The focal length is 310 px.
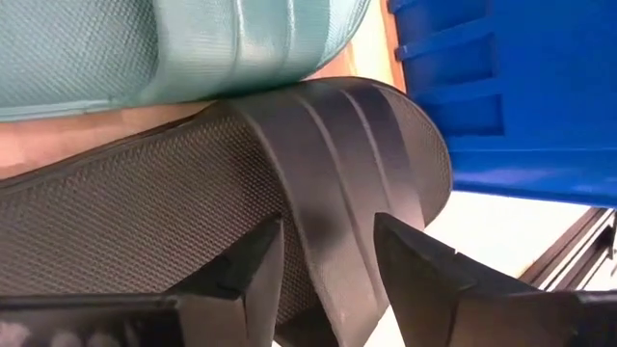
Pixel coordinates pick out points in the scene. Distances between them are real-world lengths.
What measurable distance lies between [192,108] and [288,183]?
0.07 metres

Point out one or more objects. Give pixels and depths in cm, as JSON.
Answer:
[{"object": "ribbed strap", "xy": [332, 183], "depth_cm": 11.5}]

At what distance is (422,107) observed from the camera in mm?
208

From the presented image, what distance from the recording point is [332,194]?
114mm

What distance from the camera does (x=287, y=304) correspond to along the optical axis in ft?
0.44

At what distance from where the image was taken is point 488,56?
0.16 meters

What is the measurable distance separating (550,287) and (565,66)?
11.63 inches

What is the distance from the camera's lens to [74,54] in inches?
3.88

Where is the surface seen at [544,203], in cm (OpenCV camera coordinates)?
(26.8, 3.4, 35.0)

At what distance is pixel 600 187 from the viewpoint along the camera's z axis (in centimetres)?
14.8

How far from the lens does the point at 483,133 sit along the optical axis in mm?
178

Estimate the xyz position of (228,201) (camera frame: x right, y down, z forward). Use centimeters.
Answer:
(-3.1, 1.1, 12.6)

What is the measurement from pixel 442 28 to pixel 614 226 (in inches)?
19.00

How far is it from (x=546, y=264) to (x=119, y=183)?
16.26 inches

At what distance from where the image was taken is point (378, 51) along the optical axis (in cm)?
20.6

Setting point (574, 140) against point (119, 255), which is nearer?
point (119, 255)

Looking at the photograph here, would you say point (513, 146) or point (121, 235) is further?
point (513, 146)
